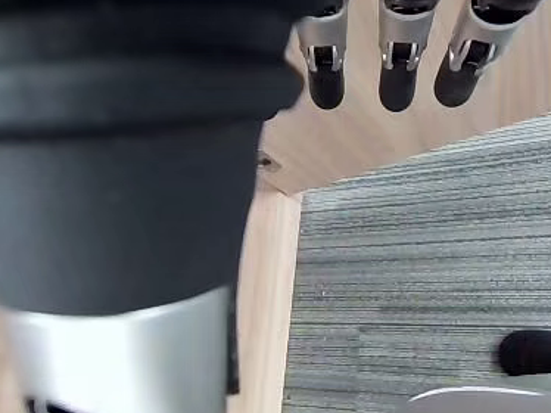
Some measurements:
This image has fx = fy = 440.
The camera is separated from pixel [262, 397] by 644 mm.
Between pixel [363, 309] and pixel [488, 369], the greater distance from the camera belongs to pixel [363, 309].
The estimated depth of pixel [240, 334] from the camera is 679 mm.
